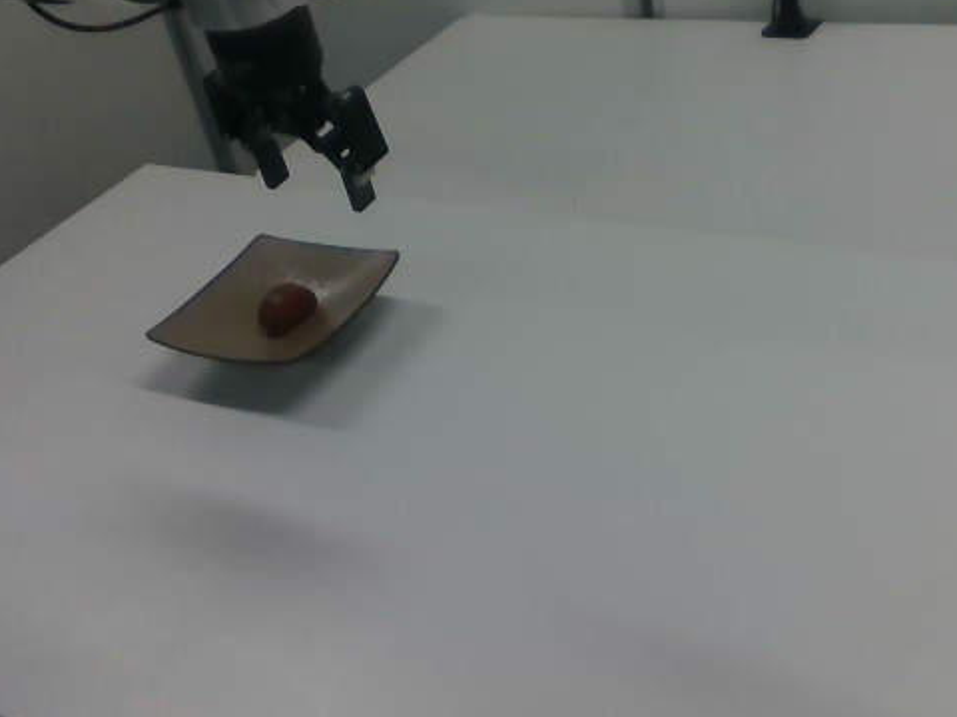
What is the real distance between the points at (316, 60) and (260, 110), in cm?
6.2
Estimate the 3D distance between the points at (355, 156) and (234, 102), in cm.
12.8
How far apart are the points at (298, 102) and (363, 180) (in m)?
0.077
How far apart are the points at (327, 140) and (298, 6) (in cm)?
9.9
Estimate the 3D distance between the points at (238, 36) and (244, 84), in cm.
3.5
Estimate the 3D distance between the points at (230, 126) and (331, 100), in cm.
12.2
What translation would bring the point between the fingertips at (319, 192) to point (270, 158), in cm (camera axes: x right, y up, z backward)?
-4.1, 2.7, -0.6
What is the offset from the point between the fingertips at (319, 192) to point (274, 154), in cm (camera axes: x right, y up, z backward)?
-3.8, 3.1, -0.9
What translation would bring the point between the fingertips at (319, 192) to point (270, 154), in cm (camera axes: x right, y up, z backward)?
-4.1, 3.1, -0.5
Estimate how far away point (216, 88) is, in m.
0.922
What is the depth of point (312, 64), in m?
0.865
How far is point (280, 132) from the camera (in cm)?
91.5
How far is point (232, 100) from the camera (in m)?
0.937
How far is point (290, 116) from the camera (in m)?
0.882
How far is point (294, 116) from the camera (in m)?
0.884
